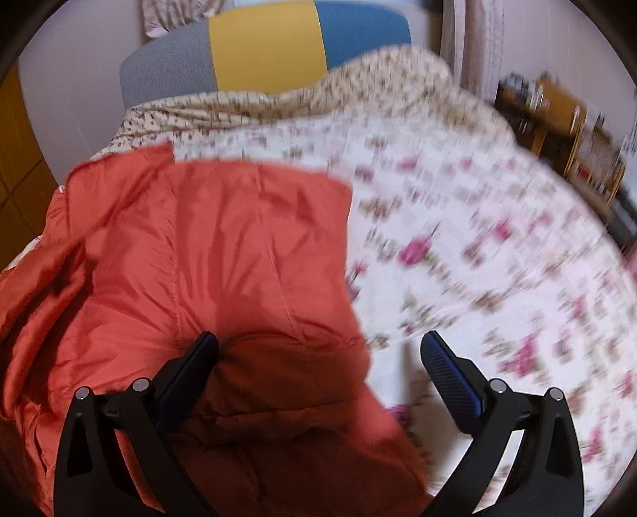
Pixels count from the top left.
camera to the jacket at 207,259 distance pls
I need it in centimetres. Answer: I'd say 11.9 centimetres.
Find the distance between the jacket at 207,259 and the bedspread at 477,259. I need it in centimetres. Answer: It comes to 18.1 centimetres.
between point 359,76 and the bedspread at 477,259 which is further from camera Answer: Point 359,76, I'd say.
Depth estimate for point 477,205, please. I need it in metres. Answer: Maybe 0.192 metres.
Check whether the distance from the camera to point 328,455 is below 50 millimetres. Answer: no
